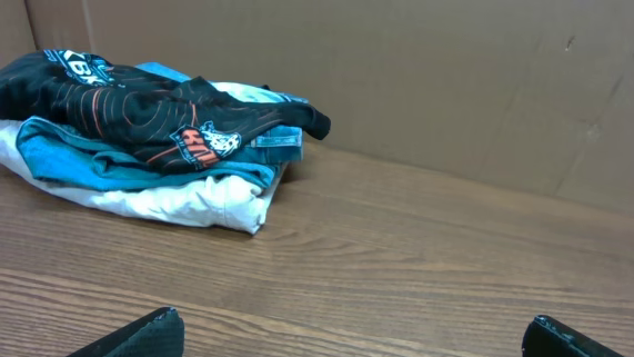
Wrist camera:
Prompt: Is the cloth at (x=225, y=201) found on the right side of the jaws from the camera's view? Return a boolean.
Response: false

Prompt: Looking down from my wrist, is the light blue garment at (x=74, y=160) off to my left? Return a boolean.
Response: true

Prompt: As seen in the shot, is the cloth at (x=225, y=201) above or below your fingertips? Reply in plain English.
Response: The cloth at (x=225, y=201) appears above the fingertips in the shot.

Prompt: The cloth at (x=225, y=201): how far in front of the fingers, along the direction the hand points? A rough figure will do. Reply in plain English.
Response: The fingertips would draw even with the cloth at (x=225, y=201) after a forward move of 24 centimeters.

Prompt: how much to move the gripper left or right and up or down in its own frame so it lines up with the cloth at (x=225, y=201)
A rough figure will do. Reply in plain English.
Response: The in-plane displacement from the gripper axis to the cloth at (x=225, y=201) amounts to 13 centimeters to the left and 8 centimeters down.

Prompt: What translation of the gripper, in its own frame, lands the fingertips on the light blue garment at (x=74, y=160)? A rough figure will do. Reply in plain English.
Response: Measured from the fingertips in the gripper's frame, the light blue garment at (x=74, y=160) lies 27 centimeters to the left, 4 centimeters down and 25 centimeters forward.

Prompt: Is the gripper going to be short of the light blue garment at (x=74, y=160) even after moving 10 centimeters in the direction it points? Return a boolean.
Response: true

